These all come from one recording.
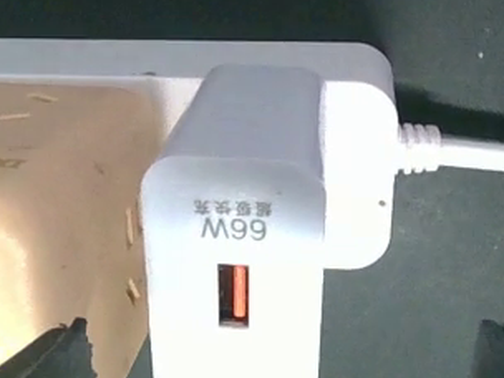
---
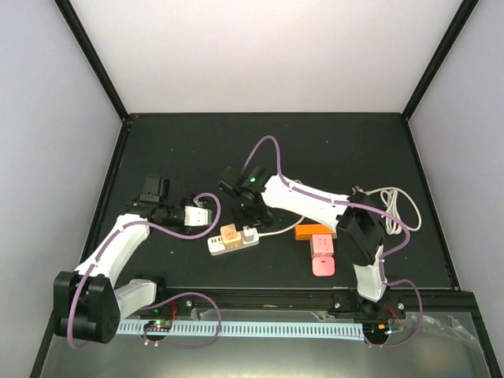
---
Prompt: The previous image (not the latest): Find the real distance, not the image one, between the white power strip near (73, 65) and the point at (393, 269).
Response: Approximately 10.8 cm.

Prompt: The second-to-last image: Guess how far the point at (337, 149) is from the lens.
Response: Approximately 14.4 cm.

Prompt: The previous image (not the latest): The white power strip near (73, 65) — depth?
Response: Approximately 14.7 cm.

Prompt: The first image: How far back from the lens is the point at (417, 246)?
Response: Approximately 18.9 cm.

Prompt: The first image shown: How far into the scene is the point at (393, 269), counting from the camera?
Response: Approximately 19.4 cm.

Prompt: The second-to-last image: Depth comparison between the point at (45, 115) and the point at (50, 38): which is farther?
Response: The point at (50, 38).

